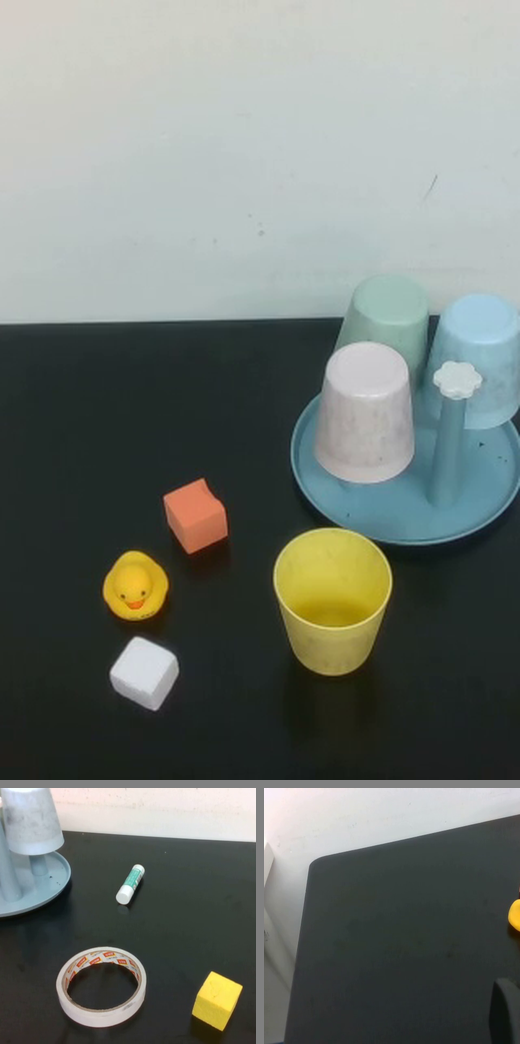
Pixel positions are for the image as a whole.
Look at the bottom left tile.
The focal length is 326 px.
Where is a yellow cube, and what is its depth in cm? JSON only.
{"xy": [218, 1000], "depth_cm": 31.3}
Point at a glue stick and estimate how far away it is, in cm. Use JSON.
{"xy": [130, 884], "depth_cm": 47.9}
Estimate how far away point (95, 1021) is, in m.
0.31
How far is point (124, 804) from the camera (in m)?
0.60
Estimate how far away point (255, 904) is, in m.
0.49
